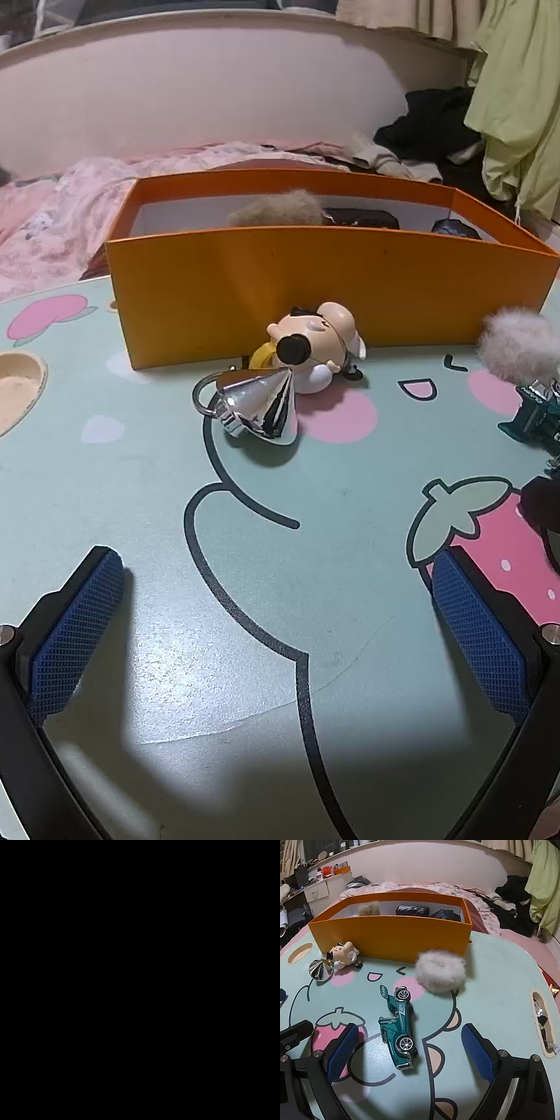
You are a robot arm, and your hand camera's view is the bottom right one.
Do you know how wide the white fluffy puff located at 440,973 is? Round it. Approximately 5 cm
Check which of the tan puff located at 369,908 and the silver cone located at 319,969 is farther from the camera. The tan puff
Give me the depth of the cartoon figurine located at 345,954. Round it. Approximately 15 cm
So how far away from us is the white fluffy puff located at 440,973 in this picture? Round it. Approximately 13 cm
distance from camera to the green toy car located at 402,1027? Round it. Approximately 9 cm
